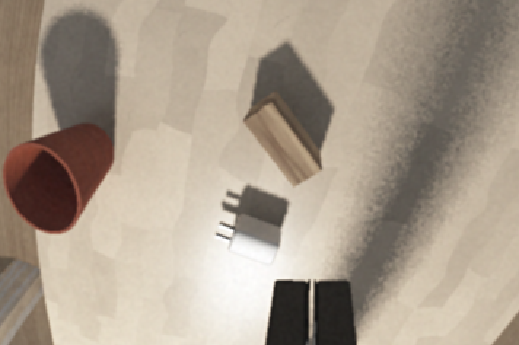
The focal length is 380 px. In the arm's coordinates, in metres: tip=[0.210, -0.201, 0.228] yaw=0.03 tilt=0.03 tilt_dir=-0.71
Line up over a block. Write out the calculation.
Block: at (283, 139)
Going straight down, the gripper lands at: (308, 108)
Gap right in the picture: about -0.019 m
Gap up in the picture: about -0.013 m
Picture right, in the arm's axes = (cos(yaw), sin(yaw)) = (cos(0.03), sin(0.03)) = (1.000, 0.030)
Picture up, in the arm's axes = (-sin(yaw), cos(yaw)) = (-0.030, 1.000)
Move = gap right * picture right + gap up * picture up = -0.019 * (1.000, 0.030) + (-0.013) * (-0.030, 1.000) = (-0.019, -0.014) m
New position = tip + move = (0.210, -0.201) + (-0.019, -0.014) = (0.191, -0.215) m
Length of the move = sqrt((-0.019)^2 + (-0.014)^2) = 0.024 m
Lined up before the move (within 0.02 m)? 0.024 >= 0.02, so no
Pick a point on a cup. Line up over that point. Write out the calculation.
Cup: at (50, 182)
Going straight down, the gripper lands at: (308, 108)
Gap right in the picture: about -0.245 m
Gap up in the picture: about -0.048 m
Picture right, in the arm's axes = (cos(yaw), sin(yaw)) = (cos(0.03), sin(0.03)) = (1.000, 0.030)
Picture up, in the arm's axes = (-sin(yaw), cos(yaw)) = (-0.030, 1.000)
Move = gap right * picture right + gap up * picture up = -0.245 * (1.000, 0.030) + (-0.048) * (-0.030, 1.000) = (-0.244, -0.055) m
New position = tip + move = (0.210, -0.201) + (-0.244, -0.055) = (-0.034, -0.256) m
Length of the move = sqrt((-0.244)^2 + (-0.055)^2) = 0.250 m
Lined up before the move (within 0.02 m)? 0.250 >= 0.02, so no
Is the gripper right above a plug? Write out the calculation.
Plug: at (252, 239)
Going straight down, the gripper lands at: (308, 108)
Gap right in the picture: about -0.050 m
Gap up in the picture: about -0.110 m
Picture right, in the arm's axes = (cos(yaw), sin(yaw)) = (cos(0.03), sin(0.03)) = (1.000, 0.030)
Picture up, in the arm's axes = (-sin(yaw), cos(yaw)) = (-0.030, 1.000)
Move = gap right * picture right + gap up * picture up = -0.050 * (1.000, 0.030) + (-0.110) * (-0.030, 1.000) = (-0.047, -0.112) m
New position = tip + move = (0.210, -0.201) + (-0.047, -0.112) = (0.163, -0.313) m
Length of the move = sqrt((-0.047)^2 + (-0.112)^2) = 0.121 m
Lined up (within 0.02 m)? 0.121 >= 0.02, so no
